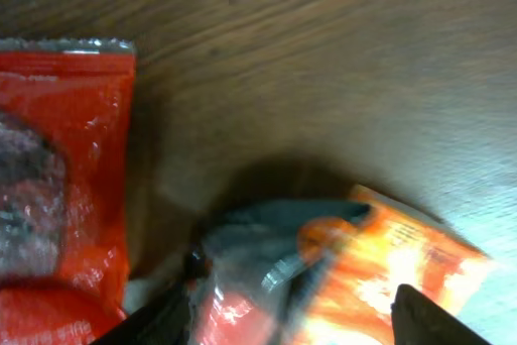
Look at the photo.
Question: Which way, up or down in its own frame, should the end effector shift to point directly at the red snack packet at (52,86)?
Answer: Up.

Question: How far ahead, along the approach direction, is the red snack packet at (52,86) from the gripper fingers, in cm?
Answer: About 4.2 cm.

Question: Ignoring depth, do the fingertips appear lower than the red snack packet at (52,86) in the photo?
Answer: Yes.

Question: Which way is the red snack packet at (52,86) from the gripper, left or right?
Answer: Left.

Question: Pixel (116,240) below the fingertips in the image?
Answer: No.

